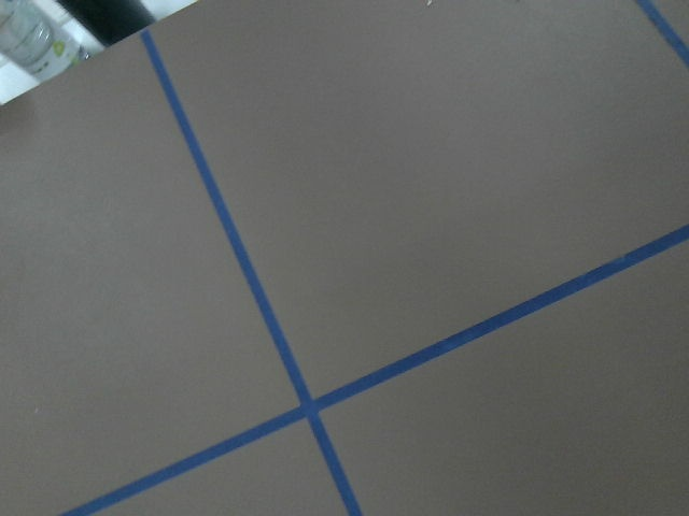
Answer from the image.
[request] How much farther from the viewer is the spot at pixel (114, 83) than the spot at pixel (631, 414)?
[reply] 12.6 centimetres
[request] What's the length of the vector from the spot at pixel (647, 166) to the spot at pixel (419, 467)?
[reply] 29.2 centimetres
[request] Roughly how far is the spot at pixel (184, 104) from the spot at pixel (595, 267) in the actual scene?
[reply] 38.2 centimetres
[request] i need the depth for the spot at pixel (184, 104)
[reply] 46.7 centimetres
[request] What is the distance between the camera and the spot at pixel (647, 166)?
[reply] 39.0 centimetres
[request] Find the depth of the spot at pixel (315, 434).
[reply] 38.9 centimetres
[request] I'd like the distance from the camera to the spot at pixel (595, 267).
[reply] 38.1 centimetres
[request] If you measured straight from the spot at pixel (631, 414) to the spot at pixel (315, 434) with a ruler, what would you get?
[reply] 23.1 centimetres
